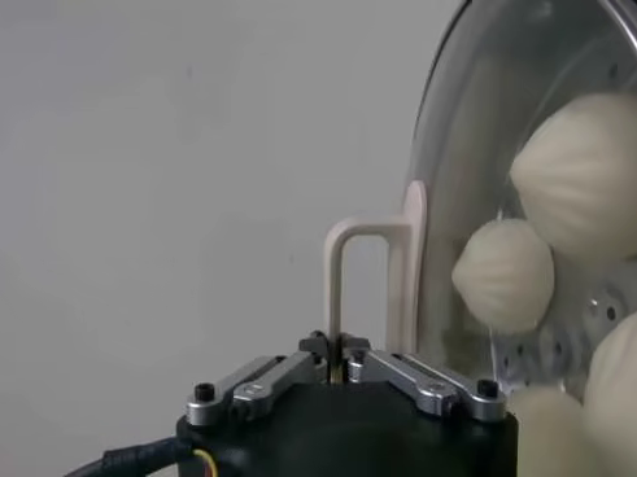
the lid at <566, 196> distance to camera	20.7 cm.
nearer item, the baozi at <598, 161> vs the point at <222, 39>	The baozi at <598, 161>.
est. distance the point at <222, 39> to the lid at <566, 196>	44.5 cm.
